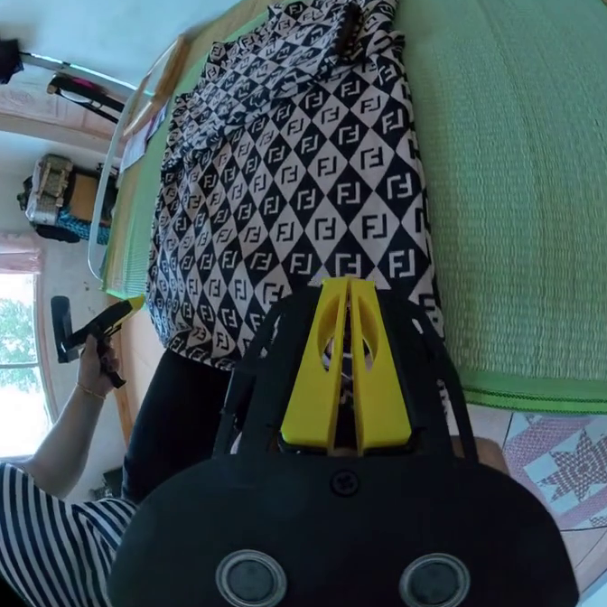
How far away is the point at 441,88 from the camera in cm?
21.1

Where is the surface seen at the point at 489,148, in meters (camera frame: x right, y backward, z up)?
(0.190, -0.187, 0.165)

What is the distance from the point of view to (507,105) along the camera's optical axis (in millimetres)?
164

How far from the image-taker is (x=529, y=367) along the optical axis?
0.172m

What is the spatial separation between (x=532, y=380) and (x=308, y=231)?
1.004ft

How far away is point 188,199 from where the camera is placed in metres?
0.499

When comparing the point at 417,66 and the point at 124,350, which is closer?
the point at 417,66

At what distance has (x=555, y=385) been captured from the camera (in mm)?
154

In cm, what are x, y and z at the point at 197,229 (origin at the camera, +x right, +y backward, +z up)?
(-21.2, -46.9, 13.9)

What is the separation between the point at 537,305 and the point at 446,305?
3.63 inches

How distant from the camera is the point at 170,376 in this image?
0.459 meters

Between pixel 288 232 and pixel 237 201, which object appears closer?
pixel 288 232

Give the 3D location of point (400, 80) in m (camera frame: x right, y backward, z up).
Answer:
(0.110, -0.225, 0.280)

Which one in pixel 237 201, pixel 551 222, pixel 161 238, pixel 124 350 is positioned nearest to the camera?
pixel 551 222

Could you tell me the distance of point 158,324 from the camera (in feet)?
1.855

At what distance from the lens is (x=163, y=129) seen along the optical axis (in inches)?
30.36

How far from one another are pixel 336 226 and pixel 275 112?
0.275 meters

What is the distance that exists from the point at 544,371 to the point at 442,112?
308mm

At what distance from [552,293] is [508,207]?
0.095 m

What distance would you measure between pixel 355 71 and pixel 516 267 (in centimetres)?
35.3

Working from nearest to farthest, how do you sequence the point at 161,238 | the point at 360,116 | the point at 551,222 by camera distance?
the point at 551,222 → the point at 360,116 → the point at 161,238

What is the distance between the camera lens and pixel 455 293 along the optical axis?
219 mm

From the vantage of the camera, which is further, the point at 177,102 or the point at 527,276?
the point at 177,102
